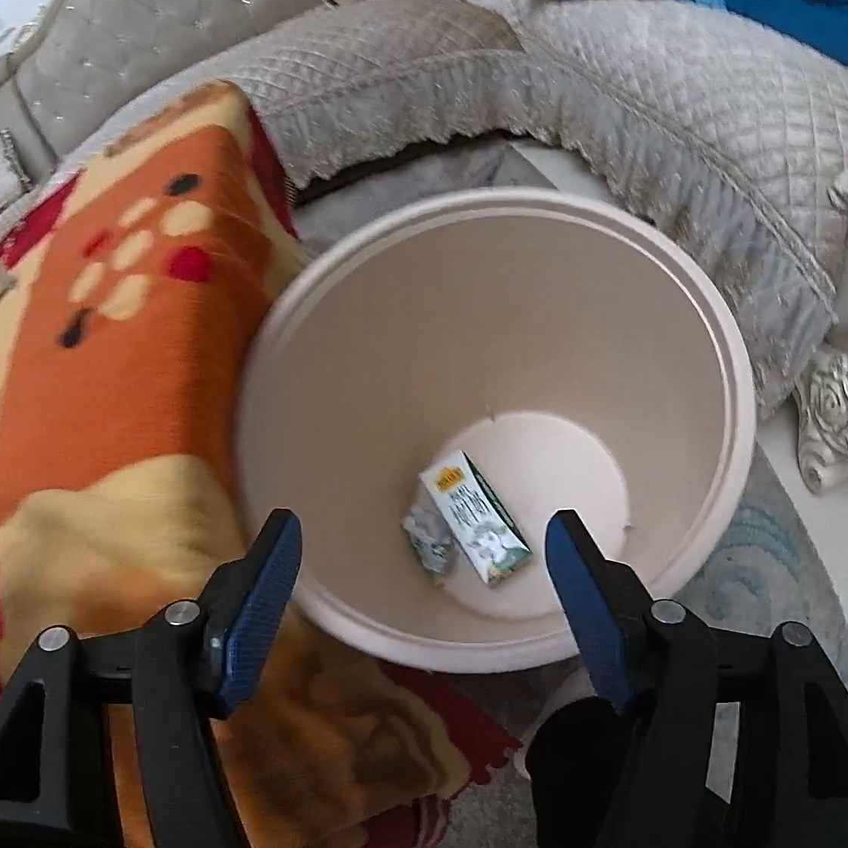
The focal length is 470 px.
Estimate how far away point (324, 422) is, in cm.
30.6
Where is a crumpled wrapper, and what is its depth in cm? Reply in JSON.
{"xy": [429, 538], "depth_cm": 40.1}
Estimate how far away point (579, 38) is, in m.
0.614
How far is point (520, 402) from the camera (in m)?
0.432
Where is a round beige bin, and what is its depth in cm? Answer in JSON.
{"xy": [728, 348], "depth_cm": 18.1}
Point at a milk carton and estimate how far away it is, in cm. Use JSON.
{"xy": [477, 528], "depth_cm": 39.1}
